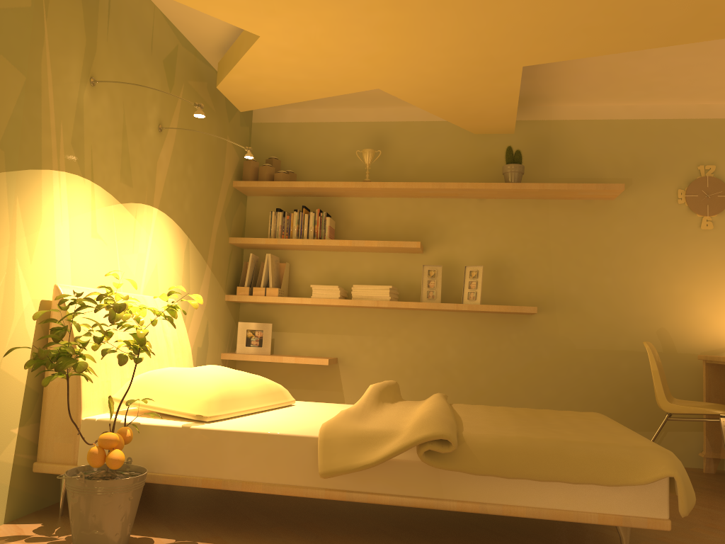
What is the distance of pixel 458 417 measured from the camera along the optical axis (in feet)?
8.56

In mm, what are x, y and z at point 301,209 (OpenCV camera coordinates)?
(-450, -461, 4615)

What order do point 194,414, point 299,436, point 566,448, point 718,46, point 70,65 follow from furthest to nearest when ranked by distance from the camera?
point 718,46
point 70,65
point 194,414
point 299,436
point 566,448

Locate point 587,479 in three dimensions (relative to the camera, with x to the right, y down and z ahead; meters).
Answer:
(0.72, 0.67, 2.02)

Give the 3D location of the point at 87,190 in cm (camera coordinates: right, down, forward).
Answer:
(-120, -35, 273)

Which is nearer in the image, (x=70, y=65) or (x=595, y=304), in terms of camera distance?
(x=70, y=65)

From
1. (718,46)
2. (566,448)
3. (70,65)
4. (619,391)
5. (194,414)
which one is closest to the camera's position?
(566,448)

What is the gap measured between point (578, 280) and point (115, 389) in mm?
3002

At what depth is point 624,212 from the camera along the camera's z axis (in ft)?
13.9

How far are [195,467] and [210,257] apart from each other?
198 centimetres

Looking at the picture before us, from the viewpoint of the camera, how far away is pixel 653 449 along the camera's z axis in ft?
6.71

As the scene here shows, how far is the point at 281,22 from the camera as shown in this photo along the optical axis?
2.88m

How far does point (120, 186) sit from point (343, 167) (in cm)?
194

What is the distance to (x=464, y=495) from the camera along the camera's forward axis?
213cm

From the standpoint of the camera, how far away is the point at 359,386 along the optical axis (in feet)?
14.5

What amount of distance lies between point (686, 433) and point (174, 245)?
134 inches

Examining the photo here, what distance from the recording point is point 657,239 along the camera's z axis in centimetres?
419

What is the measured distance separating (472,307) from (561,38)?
1.75 meters

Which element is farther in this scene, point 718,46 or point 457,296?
point 457,296

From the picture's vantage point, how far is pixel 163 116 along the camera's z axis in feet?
11.1

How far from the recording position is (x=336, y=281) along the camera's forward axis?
452 cm

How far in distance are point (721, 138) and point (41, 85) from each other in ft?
13.3

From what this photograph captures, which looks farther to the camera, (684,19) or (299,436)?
(684,19)
